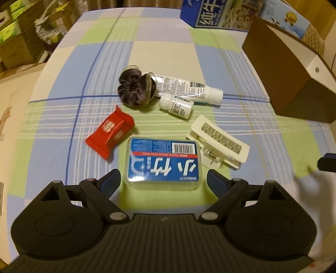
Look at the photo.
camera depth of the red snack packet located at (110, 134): 0.18 metres
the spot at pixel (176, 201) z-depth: 0.18 metres
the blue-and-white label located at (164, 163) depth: 0.16 metres
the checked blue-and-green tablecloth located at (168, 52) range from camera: 0.31 metres
